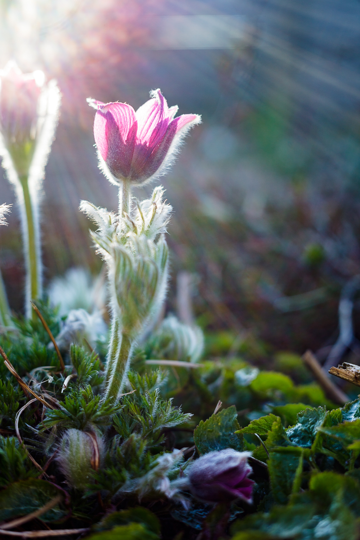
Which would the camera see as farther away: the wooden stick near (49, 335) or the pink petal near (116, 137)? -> The wooden stick
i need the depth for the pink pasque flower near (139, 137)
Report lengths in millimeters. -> 179 mm
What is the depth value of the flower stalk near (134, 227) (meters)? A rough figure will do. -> 0.17 m
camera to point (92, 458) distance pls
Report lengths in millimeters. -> 164 mm
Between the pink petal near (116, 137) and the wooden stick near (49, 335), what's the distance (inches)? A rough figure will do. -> 3 in
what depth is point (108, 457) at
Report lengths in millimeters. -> 169 mm
